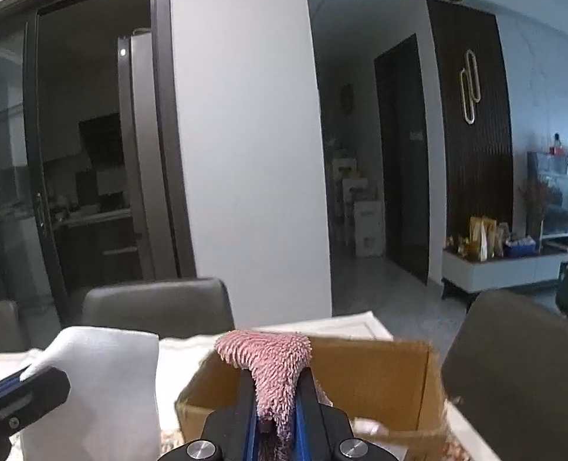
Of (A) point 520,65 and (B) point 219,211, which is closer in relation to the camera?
(B) point 219,211

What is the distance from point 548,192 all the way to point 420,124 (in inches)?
48.83

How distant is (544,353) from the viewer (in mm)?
387

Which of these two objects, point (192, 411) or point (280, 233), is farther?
point (280, 233)

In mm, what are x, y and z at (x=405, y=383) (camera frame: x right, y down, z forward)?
(137, 165, 359)

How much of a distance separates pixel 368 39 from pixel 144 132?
2.712m

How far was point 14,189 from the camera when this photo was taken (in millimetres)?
1456

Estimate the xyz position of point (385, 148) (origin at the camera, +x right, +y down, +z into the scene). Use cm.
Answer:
(99.3, -83.4, 343.6)

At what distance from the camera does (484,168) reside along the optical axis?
2418 mm

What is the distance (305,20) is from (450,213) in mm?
1728

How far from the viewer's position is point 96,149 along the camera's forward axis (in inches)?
120.96

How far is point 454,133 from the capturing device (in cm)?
234.7

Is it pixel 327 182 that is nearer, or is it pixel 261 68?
pixel 261 68

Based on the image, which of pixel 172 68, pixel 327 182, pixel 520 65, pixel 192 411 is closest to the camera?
pixel 192 411

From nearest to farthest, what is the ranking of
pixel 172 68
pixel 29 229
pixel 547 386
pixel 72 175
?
1. pixel 547 386
2. pixel 172 68
3. pixel 29 229
4. pixel 72 175

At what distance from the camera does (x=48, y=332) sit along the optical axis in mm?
1602

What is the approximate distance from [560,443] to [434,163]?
255.0 centimetres

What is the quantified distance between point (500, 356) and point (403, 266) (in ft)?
9.836

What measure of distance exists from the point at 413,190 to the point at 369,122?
1.070 m

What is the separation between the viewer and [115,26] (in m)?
1.732

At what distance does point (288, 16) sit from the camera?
4.540 feet

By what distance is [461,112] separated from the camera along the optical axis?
91.67 inches

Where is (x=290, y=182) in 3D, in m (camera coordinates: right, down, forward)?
(0.029, -0.202, 1.518)
